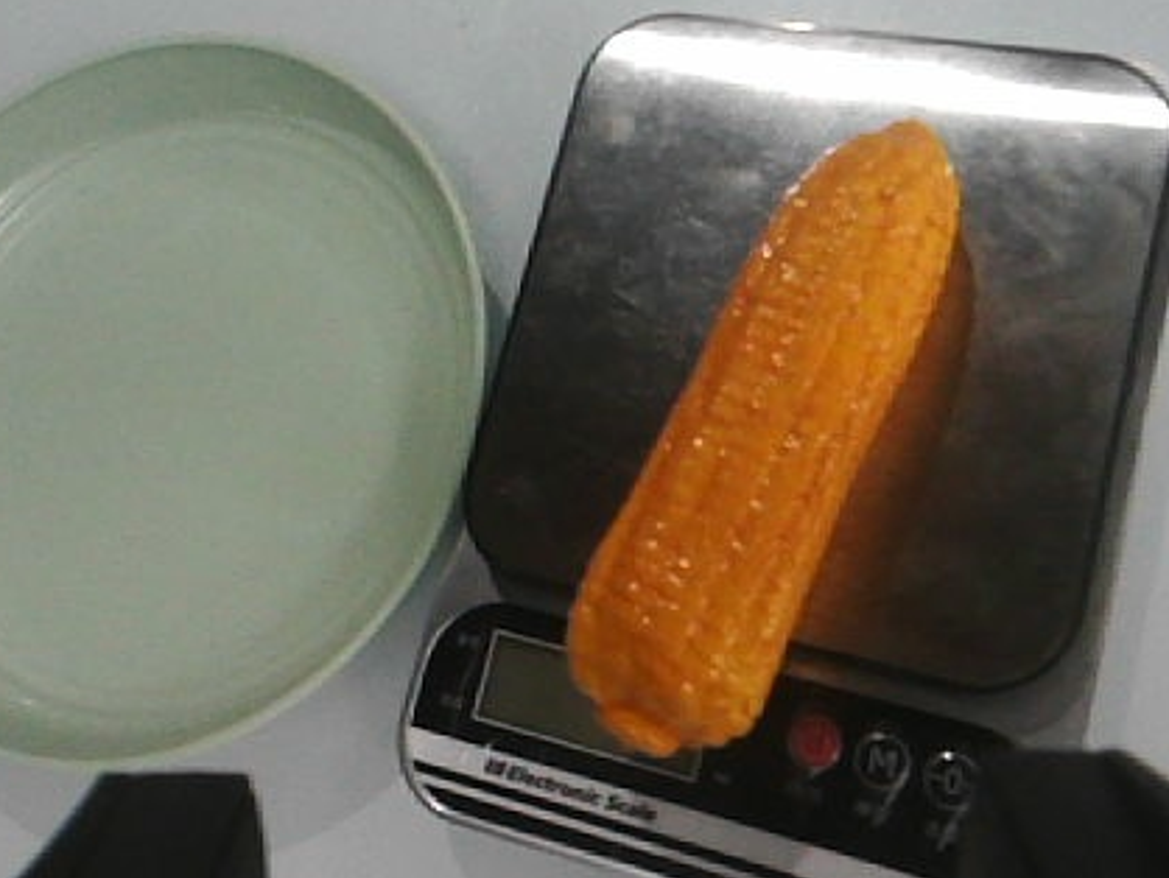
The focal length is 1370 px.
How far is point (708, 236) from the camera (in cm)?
31.4
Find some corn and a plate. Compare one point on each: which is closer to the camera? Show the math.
Corn: pixel (697, 577), depth ~ 25.8 cm
Plate: pixel (152, 381), depth ~ 38.2 cm
Compare the depths: 25.8 < 38.2
Closer to the camera: corn
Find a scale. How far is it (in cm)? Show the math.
Location: (946, 644)
Edges: (497, 379), (1114, 538)
Span in the image = sqrt((1114 - 497)**2 + (538 - 379)**2) = 637 px
True span ~ 13.8 cm
Depth = focal length * true span / span in the image = 1370 * 13.8 / 637 = 29.7 cm
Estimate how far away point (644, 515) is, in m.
0.265
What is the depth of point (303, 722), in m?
0.354
